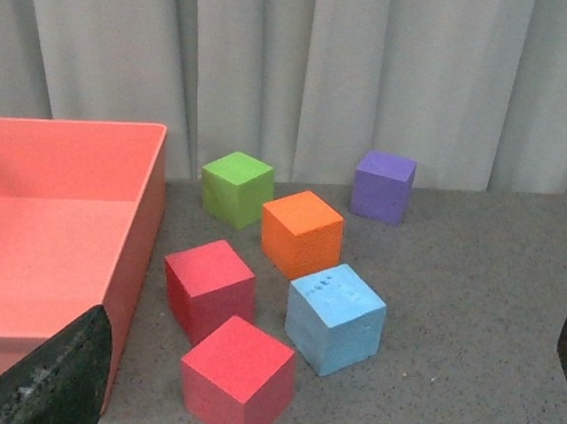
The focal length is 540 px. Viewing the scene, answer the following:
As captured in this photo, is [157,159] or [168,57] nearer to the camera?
[157,159]

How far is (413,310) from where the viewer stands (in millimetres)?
523

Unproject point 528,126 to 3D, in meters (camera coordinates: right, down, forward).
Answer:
(0.321, -0.111, 0.704)

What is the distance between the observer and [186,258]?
47.2cm

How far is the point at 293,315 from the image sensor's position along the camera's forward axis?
18.30 inches

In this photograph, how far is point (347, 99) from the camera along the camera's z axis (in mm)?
668

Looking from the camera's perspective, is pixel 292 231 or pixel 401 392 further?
pixel 292 231

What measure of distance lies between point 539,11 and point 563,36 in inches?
1.65

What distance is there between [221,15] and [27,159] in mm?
279

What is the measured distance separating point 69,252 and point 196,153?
224 mm

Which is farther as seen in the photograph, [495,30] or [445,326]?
[495,30]

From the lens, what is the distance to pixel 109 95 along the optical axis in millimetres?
665

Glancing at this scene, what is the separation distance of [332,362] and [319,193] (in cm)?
30.3

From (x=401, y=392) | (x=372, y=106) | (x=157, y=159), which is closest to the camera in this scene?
(x=401, y=392)

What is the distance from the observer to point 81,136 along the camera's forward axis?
612mm

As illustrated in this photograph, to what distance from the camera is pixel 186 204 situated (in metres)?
0.666

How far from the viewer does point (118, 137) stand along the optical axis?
0.614 meters

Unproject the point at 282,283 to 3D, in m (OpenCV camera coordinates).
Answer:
(-0.001, 0.073, 0.545)

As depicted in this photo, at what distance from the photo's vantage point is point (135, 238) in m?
0.465

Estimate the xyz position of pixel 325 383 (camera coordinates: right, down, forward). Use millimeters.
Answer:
(35, 142, 439)

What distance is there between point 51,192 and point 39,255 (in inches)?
4.50

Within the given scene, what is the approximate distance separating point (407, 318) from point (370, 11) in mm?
344

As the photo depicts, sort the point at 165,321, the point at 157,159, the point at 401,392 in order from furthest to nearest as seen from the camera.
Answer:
the point at 157,159, the point at 165,321, the point at 401,392
